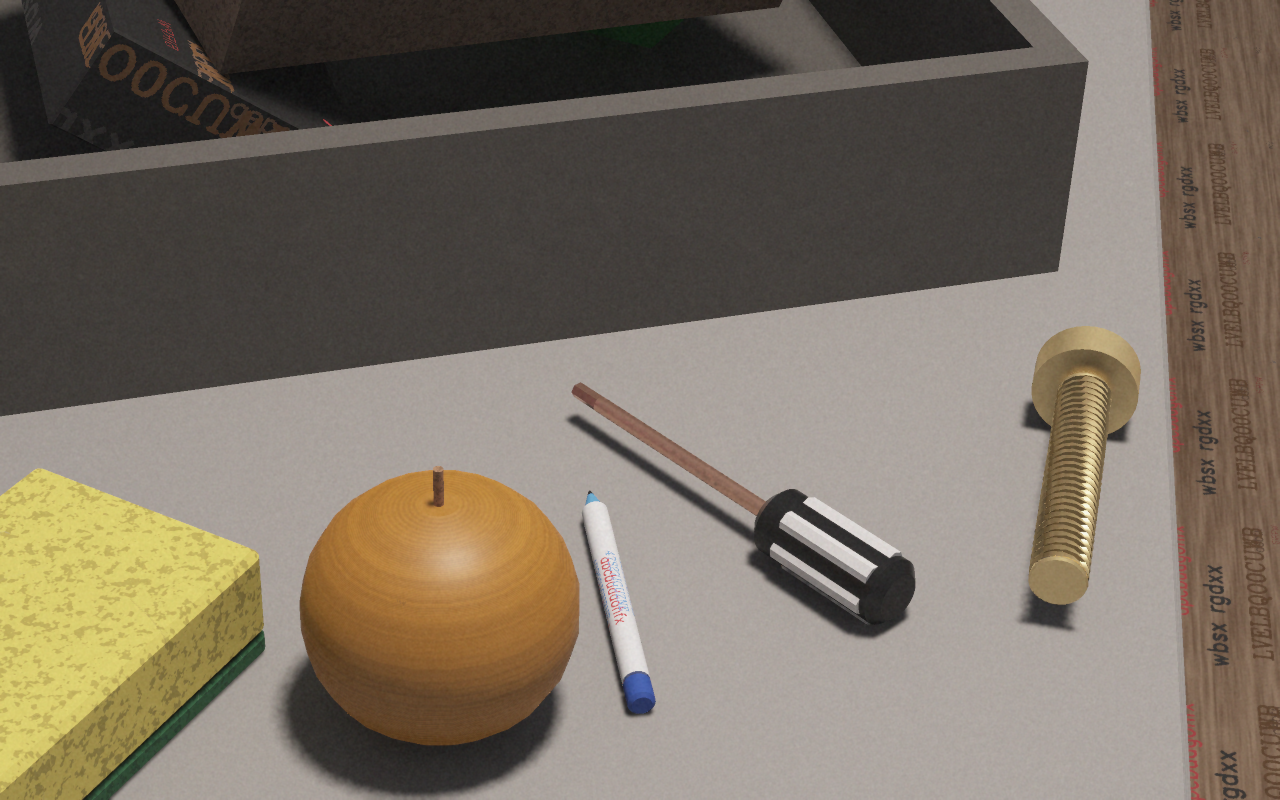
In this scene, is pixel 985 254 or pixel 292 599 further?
pixel 985 254

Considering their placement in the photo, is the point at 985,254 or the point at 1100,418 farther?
the point at 985,254

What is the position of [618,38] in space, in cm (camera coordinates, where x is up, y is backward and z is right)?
(13.3, -92.8, -0.8)

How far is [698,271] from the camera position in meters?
0.767

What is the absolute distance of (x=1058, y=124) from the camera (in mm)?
776

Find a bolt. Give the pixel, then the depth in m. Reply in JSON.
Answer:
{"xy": [1080, 420], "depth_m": 0.700}

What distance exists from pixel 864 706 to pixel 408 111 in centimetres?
33.3

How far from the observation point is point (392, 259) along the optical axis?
2.405ft

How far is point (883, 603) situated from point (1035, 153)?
19.4 centimetres

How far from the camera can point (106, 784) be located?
593 millimetres

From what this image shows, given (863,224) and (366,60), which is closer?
(863,224)

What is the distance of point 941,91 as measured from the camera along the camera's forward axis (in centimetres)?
75.6

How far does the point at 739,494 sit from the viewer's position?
68.4 cm

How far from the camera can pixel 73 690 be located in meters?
0.579

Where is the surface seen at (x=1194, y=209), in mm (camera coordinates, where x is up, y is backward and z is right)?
(188, -2483, 547)

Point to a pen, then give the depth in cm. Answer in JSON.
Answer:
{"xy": [618, 607], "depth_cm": 65.0}

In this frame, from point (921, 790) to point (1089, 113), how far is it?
36.3 centimetres

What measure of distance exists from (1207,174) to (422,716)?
2076 mm

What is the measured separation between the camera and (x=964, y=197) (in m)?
0.781
